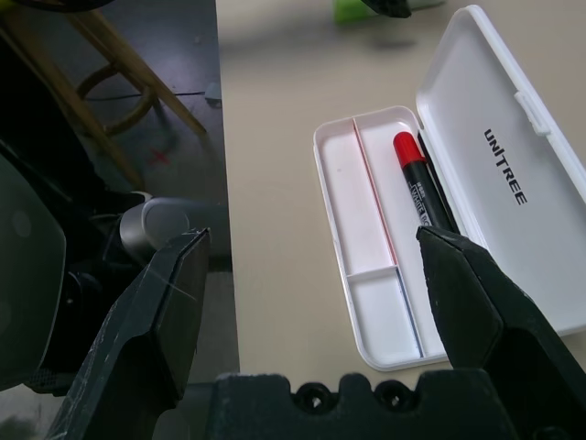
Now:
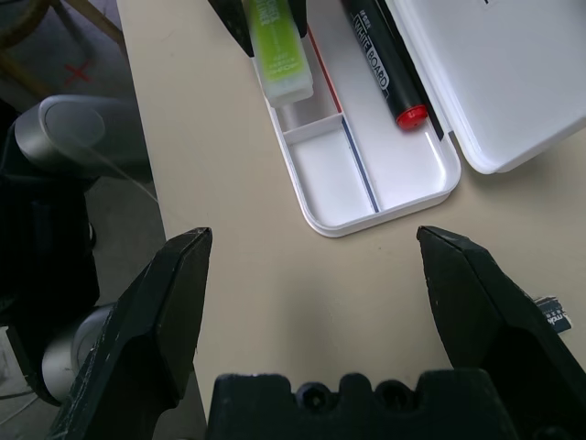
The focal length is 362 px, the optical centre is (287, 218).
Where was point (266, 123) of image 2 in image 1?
[333, 261]
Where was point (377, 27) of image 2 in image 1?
[431, 197]
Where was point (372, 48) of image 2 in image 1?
[425, 213]
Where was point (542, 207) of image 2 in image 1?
hidden
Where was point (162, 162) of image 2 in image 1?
[244, 283]
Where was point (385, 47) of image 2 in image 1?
[437, 214]
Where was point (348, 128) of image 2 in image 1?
[400, 276]
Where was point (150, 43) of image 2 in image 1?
[246, 184]
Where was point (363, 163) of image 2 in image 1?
[412, 310]
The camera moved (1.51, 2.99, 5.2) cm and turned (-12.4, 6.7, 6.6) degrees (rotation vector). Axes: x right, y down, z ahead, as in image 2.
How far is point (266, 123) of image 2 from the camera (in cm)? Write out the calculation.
Match in image 1: (333, 261)
Lens distortion: small
With the camera's turn undone = (333, 261) rotated by (12.4, -6.7, -6.6) degrees = (290, 179)
Disparity in y = 179 - 123 = 56 px
Pixels from centre = 179 - 218 = -39 px
Depth = (focal length * move down - pixels from centre * move ahead) / disparity = (362 * 2.99 - (-39) * 5.2) / 56 = (1082.38 - (-202.8)) / 56 = 1285.18 / 56 = 22.9 cm
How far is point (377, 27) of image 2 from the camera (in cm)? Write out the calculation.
Match in image 1: (431, 197)
Lens distortion: small
With the camera's turn undone = (431, 197) rotated by (12.4, -6.7, -6.6) degrees = (381, 104)
Disparity in y = 104 - 27 = 77 px
Pixels from centre = 104 - 218 = -114 px
Depth = (focal length * move down - pixels from centre * move ahead) / disparity = (362 * 2.99 - (-114) * 5.2) / 77 = (1082.38 - (-592.8)) / 77 = 1675.18 / 77 = 21.8 cm
